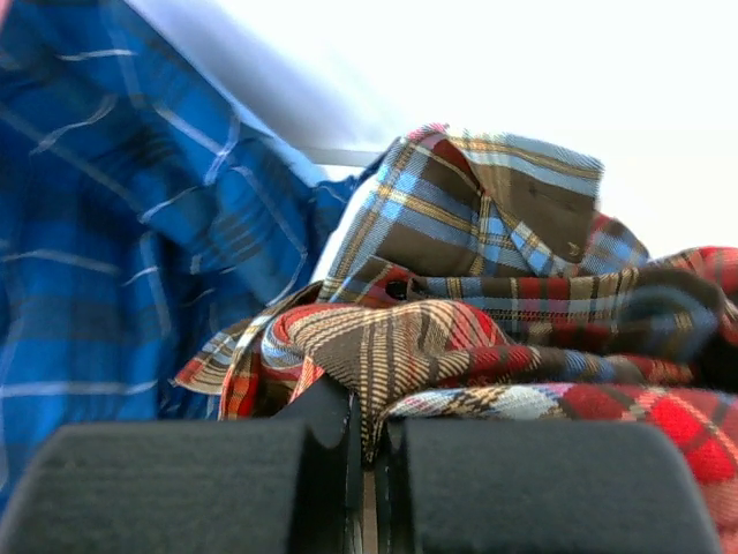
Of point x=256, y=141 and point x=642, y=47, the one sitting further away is point x=256, y=141.
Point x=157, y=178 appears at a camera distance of 15.6 in.
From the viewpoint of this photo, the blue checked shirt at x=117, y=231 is 15.8 in away.
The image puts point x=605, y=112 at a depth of 12.9 in.
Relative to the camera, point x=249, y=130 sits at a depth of 15.1 in.
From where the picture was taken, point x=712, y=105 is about 11.4 in away.
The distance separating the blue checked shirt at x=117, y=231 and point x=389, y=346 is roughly 15.6 in.
